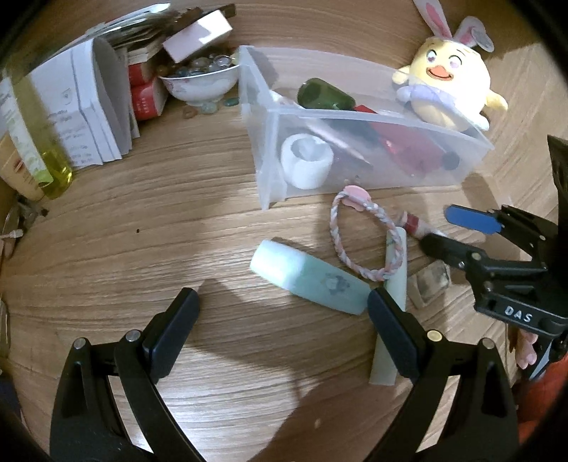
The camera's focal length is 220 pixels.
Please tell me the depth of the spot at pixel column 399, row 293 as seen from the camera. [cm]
11.7 centimeters

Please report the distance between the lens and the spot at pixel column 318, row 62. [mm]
192 millimeters

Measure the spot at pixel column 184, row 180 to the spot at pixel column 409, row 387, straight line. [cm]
22.4 centimeters

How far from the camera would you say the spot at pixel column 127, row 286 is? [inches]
4.4 inches

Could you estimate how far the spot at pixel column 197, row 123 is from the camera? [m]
0.205 meters

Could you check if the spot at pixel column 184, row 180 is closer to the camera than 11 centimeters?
No

